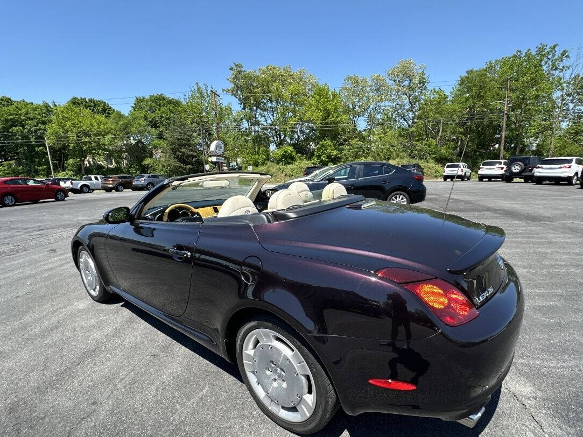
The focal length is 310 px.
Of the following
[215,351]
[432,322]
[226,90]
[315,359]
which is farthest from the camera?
[226,90]

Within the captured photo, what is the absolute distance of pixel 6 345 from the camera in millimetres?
2846

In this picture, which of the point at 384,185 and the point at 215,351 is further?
the point at 384,185

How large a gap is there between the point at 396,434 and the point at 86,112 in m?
56.9

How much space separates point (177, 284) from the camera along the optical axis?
7.36 feet

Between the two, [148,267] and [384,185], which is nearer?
[148,267]

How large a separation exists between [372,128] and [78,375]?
141 feet

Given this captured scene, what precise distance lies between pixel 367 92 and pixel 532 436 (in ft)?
151

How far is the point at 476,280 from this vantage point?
58.6 inches

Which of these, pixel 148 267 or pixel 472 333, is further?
pixel 148 267

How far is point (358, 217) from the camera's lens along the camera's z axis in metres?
2.05

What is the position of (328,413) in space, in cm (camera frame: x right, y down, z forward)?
(19, 101, 155)

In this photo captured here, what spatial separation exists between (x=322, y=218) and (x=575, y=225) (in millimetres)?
7451

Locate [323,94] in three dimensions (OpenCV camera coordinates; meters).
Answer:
(4.21, -15.70, 39.19)

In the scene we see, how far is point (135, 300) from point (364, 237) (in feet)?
7.26

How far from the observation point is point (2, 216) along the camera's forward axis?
12363 mm

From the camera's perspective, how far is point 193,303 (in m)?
2.14

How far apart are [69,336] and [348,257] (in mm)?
2918

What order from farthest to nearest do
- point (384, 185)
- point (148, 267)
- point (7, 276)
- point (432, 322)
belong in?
point (384, 185) > point (7, 276) > point (148, 267) > point (432, 322)

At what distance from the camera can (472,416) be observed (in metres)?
1.35

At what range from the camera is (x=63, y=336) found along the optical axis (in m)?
2.97

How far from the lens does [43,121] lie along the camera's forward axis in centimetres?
4851

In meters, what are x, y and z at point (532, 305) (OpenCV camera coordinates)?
(2.42, 0.88, 2.91)
